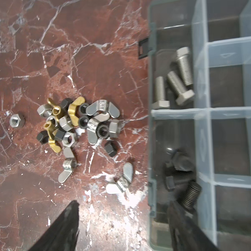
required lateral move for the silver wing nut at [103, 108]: left
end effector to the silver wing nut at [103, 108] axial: 15.5 cm
